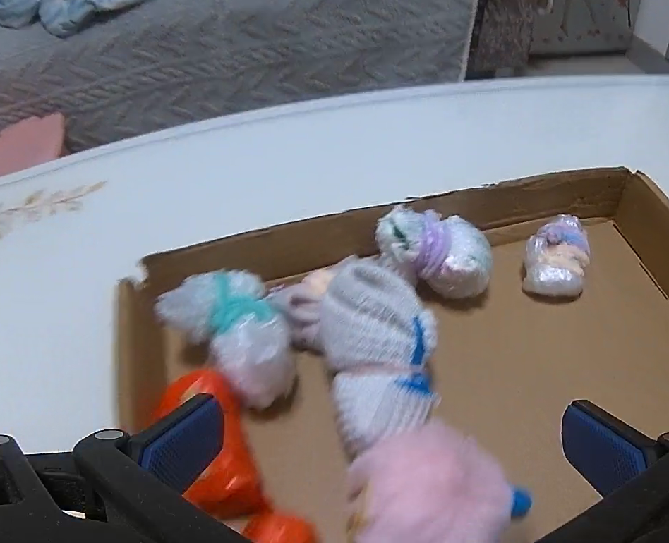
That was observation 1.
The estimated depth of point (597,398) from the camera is twenty-five centimetres.
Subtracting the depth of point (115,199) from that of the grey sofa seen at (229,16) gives fifty-seven centimetres.
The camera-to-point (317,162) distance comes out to forty centimetres.
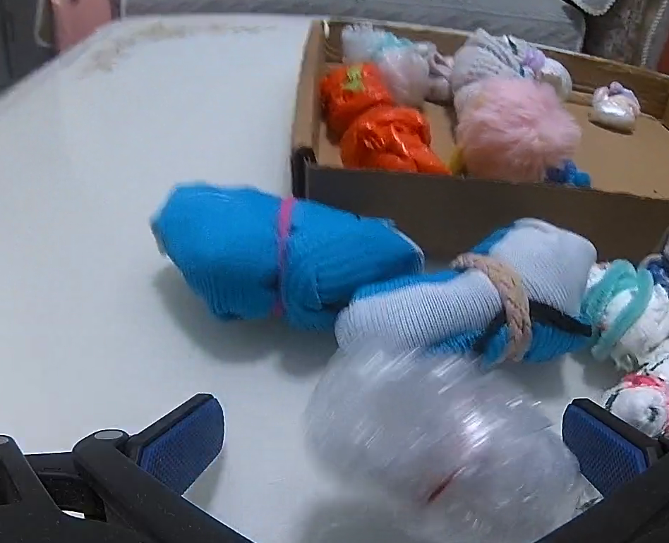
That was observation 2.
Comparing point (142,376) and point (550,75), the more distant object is point (550,75).
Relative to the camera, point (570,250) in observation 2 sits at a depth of seventeen centimetres.
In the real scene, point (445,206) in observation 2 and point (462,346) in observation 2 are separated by seven centimetres, point to point.
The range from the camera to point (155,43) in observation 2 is forty-eight centimetres.
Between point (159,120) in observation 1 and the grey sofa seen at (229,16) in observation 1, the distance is twenty-seven centimetres.
